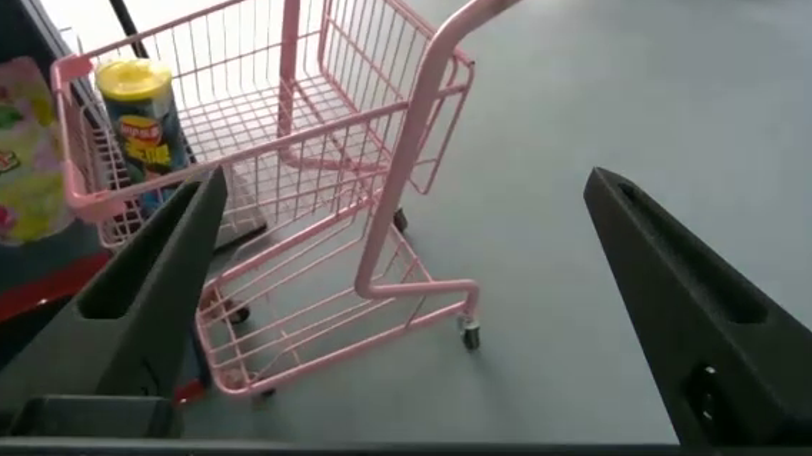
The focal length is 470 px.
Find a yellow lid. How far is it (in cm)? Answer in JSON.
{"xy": [132, 79], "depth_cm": 45.5}
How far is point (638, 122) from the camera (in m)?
1.643
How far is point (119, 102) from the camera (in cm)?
45.0
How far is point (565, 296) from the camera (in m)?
1.199
